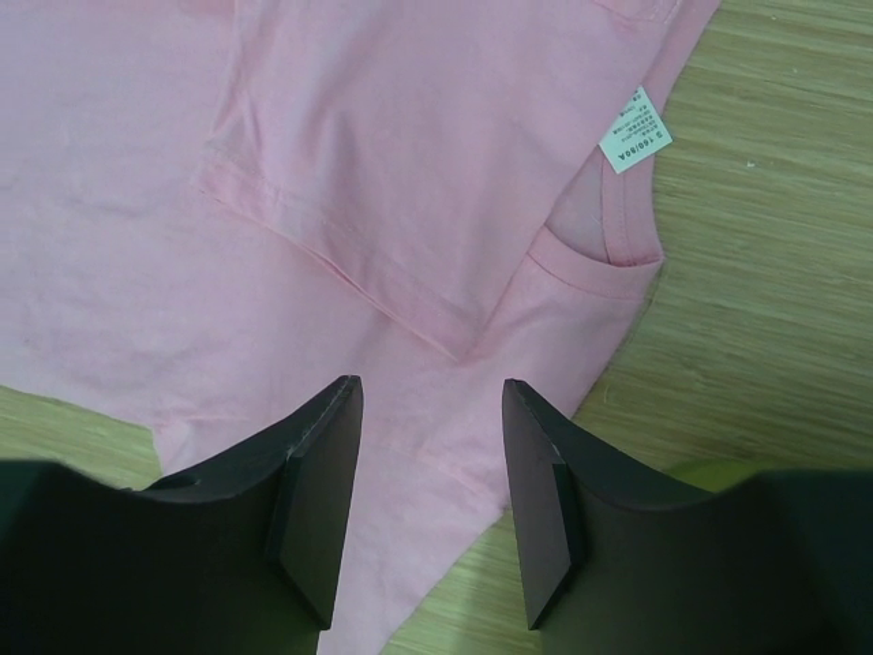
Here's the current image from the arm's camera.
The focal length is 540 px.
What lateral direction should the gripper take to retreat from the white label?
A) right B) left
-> B)
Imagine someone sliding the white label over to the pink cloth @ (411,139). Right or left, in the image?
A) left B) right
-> A)
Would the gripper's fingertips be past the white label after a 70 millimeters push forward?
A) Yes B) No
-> B)
